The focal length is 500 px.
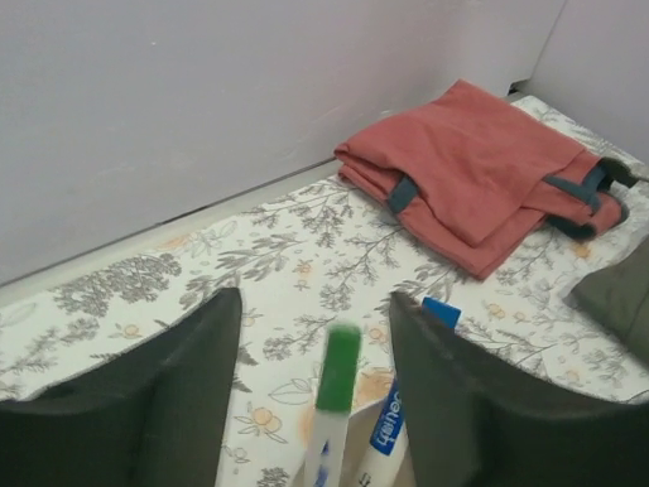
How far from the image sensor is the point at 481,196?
436 millimetres

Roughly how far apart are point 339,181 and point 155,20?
0.204 meters

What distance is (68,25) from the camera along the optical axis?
0.271 metres

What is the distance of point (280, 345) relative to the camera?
0.322 meters

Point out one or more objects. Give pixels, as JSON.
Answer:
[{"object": "blue-capped pen", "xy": [388, 428]}, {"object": "green-capped pen", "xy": [335, 395]}]

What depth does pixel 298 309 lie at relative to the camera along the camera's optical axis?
1.130ft

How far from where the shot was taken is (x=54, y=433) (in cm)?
4.4

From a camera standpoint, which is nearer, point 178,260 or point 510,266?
point 178,260

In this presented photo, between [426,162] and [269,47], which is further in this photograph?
[426,162]

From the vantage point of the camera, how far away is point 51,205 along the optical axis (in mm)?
330

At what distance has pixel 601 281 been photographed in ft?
1.280

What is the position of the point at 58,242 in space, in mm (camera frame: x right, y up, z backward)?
(-190, 1, -350)

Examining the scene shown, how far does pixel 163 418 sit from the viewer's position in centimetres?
6.8

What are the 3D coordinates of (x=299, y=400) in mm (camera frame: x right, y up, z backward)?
(-15, -95, -298)

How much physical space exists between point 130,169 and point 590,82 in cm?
56.9

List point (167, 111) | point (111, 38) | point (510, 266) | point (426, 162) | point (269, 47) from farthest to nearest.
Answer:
point (426, 162)
point (510, 266)
point (269, 47)
point (167, 111)
point (111, 38)

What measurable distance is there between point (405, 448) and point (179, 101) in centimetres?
31.2

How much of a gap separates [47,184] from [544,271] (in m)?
0.383
